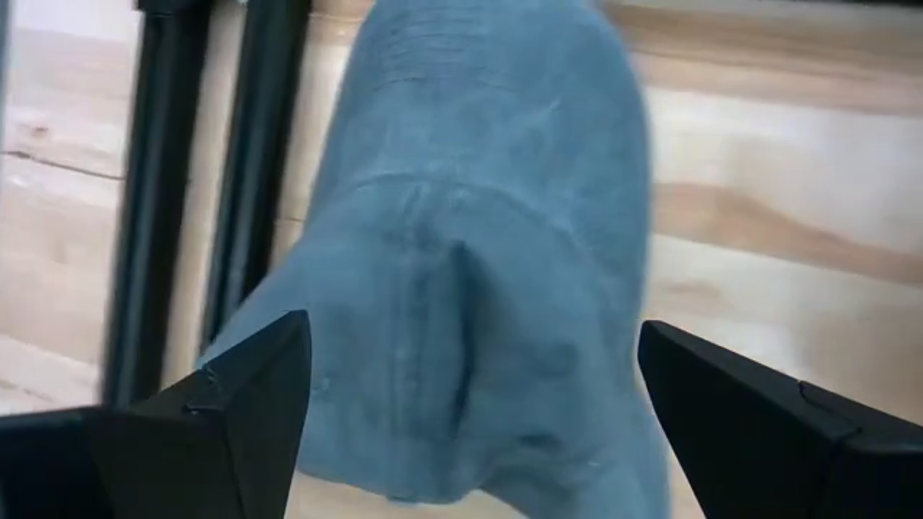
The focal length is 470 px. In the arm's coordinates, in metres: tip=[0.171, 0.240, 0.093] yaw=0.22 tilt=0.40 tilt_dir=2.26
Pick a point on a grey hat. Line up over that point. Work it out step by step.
Grey hat: at (459, 271)
Spot straight below the gripper: (517, 329)
Offset right in the picture ≈ -0.018 m
Offset up in the picture ≈ 0.016 m
Picture right, in the arm's axes = (cos(yaw), sin(yaw)) = (cos(0.22), sin(0.22)) = (0.976, 0.218)
Picture up, in the arm's axes = (-sin(yaw), cos(yaw)) = (-0.218, 0.976)
Move = offset right × picture right + offset up × picture up = -0.018 × (0.976, 0.218) + 0.016 × (-0.218, 0.976) = (-0.021, 0.012) m
Goal = tip + move = (0.171, 0.240) + (-0.021, 0.012) = (0.150, 0.252) m
Length of the move = √((-0.021)² + 0.012²) = 0.024 m
Lined up before the move (within 0.02 m)? 0.024 ≥ 0.02, so no
